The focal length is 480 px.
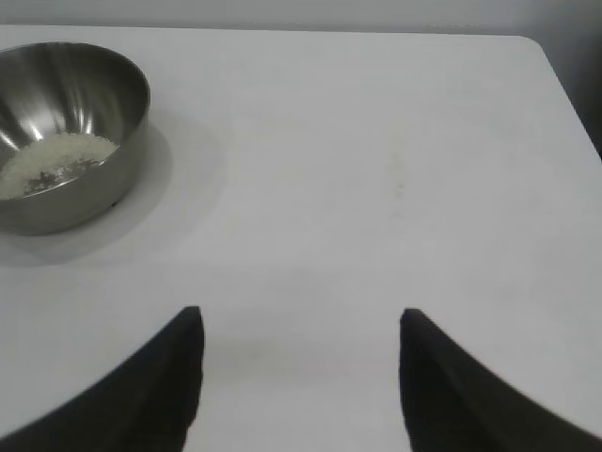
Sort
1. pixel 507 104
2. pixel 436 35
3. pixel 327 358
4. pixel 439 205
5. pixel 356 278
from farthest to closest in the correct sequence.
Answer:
1. pixel 436 35
2. pixel 507 104
3. pixel 439 205
4. pixel 356 278
5. pixel 327 358

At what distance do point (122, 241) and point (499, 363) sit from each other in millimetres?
328

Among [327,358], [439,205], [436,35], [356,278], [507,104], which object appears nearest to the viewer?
[327,358]

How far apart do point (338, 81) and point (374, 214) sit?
0.22 metres

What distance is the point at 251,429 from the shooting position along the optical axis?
32.8 centimetres

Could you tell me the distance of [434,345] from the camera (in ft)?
0.33

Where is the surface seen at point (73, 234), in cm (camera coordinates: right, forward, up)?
(-21.0, 44.3, -1.7)

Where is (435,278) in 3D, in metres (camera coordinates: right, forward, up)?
(0.110, 0.404, -0.052)

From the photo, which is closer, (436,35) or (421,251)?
(421,251)

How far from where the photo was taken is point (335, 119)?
1.789 feet

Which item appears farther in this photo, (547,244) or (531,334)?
(547,244)

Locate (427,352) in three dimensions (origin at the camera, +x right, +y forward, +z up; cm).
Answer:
(2.5, 9.9, -2.8)

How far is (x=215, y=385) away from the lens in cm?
34.8

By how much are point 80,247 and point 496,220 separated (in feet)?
1.23

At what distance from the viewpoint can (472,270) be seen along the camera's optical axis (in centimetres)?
40.8

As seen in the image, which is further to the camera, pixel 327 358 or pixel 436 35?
pixel 436 35

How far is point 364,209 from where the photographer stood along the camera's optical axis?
0.46 m

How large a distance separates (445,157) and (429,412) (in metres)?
0.43

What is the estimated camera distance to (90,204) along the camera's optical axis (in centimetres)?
41.5

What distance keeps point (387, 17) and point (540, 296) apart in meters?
0.46

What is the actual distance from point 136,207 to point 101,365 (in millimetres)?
157

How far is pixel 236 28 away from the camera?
2.372ft

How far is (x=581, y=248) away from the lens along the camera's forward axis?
0.42 meters
